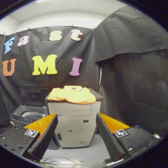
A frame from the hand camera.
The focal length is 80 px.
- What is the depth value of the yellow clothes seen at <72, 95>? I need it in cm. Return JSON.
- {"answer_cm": 45.0}
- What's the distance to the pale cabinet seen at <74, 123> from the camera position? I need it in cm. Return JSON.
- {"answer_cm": 46.2}
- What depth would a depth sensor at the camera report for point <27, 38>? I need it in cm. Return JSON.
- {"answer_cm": 70.0}
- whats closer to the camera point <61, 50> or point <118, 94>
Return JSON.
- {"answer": "point <118, 94>"}
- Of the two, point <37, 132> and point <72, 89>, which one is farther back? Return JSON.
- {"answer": "point <72, 89>"}
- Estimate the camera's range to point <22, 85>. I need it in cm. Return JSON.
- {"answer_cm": 84.4}
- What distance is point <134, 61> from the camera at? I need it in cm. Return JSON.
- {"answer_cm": 47.0}
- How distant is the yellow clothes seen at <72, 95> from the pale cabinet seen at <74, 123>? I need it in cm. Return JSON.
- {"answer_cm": 24.7}
